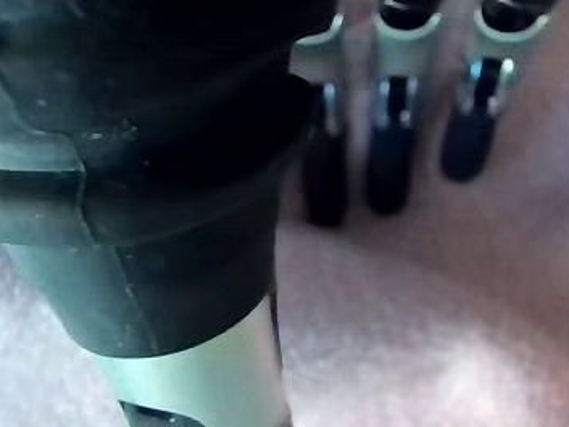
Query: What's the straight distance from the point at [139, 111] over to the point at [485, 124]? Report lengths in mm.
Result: Around 99mm, point to point.
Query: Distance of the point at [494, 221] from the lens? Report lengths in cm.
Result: About 13.4cm from the camera.
